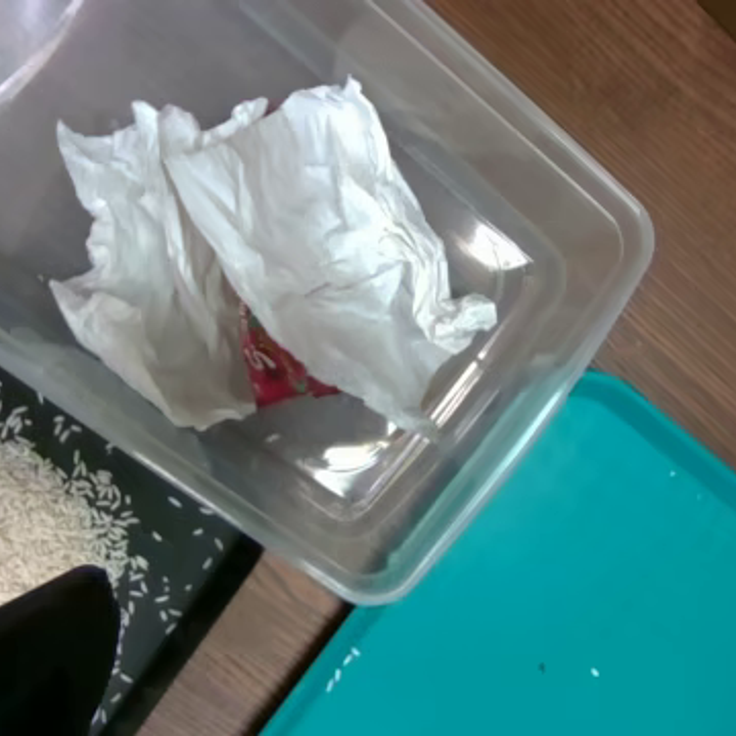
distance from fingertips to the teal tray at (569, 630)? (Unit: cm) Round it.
About 30 cm straight-line.
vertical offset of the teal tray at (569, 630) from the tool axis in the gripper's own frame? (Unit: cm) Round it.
You'd move 21 cm down.
